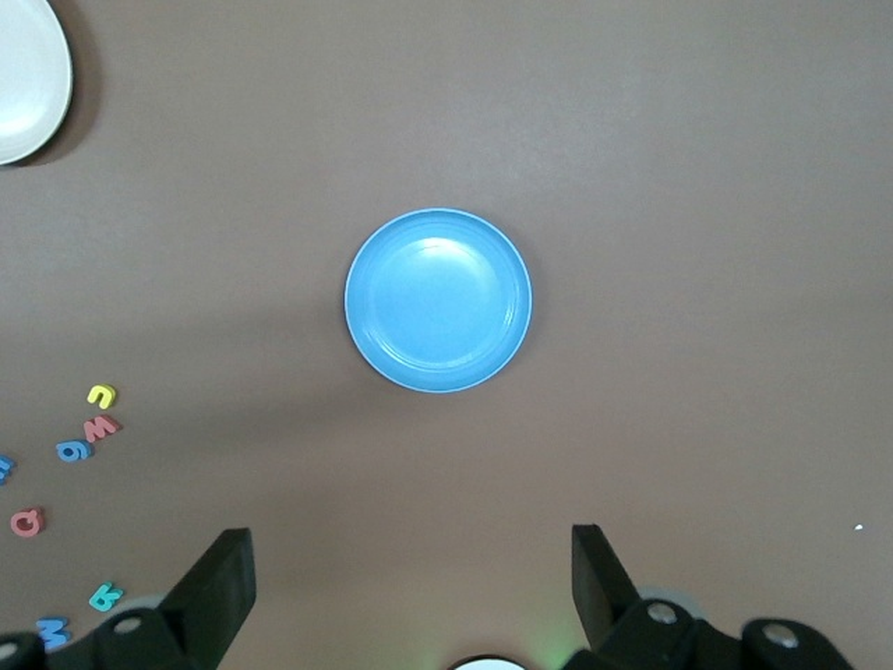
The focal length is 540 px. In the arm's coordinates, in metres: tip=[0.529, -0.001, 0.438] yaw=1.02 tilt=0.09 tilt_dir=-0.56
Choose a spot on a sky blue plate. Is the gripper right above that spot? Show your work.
Sky blue plate: pixel (438, 293)
Where the gripper would land: (435, 308)
Error right in the picture ≈ 0.004 m
Error up in the picture ≈ 0.017 m
Picture right, in the arm's axes = (cos(yaw), sin(yaw)) = (cos(1.02), sin(1.02)) = (0.523, 0.852)
Picture up, in the arm's axes = (-sin(yaw), cos(yaw)) = (-0.852, 0.523)
Move = error right * picture right + error up * picture up = 0.004 * (0.523, 0.852) + 0.017 * (-0.852, 0.523) = (-0.012, 0.012) m
Goal = tip + move = (0.529, -0.001) + (-0.012, 0.012) = (0.517, 0.011) m
Distance to move = sqrt((-0.012)^2 + 0.012^2) = 0.017 m
Lined up (within 0.02 m)? 0.017 < 0.02, so yes
